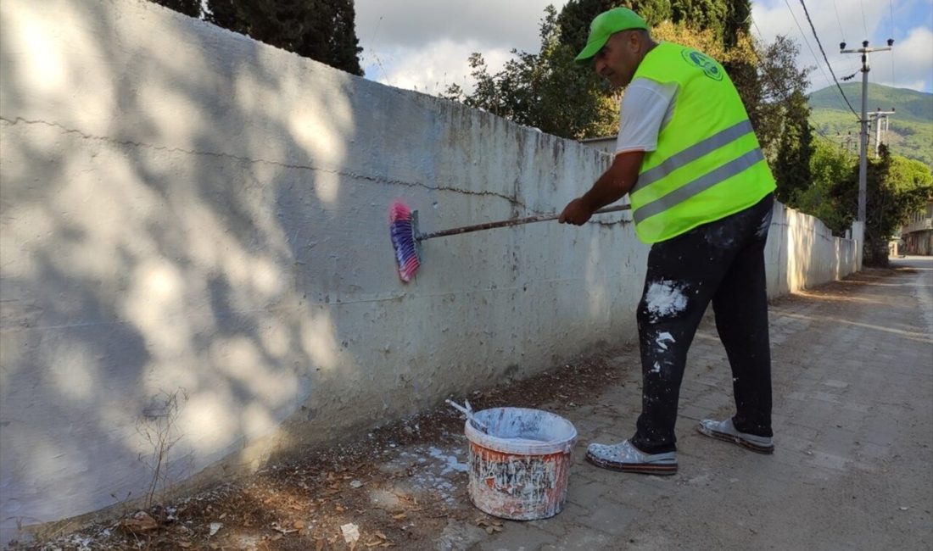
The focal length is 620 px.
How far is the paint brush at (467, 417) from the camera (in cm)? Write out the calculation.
Opposite edges: (446, 398), (487, 433)
Real span across the view ≈ 21.6 cm
Apparent span = sqrt((487 - 446)^2 + (433 - 398)^2) = 54 px
Distance from the camera = focal length * real span / apparent span = 620 * 21.6 / 54 = 248.0 cm
